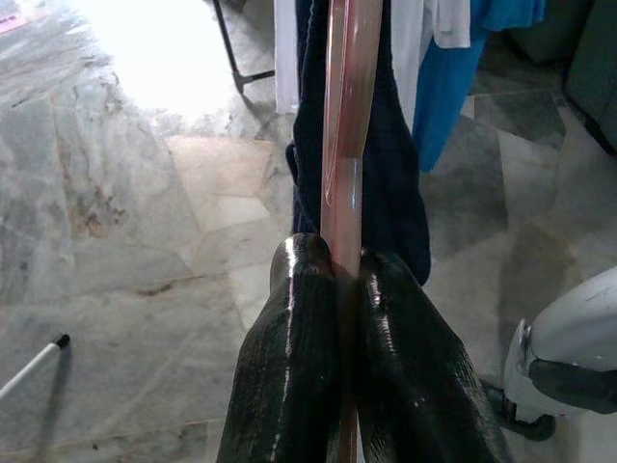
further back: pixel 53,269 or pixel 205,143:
Pixel 205,143.
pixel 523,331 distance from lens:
19.0 inches.
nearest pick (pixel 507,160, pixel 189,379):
Pixel 189,379.
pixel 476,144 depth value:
43.9 inches.
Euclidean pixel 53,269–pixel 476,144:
46.4 inches.
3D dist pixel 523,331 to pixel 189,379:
25.4 inches.
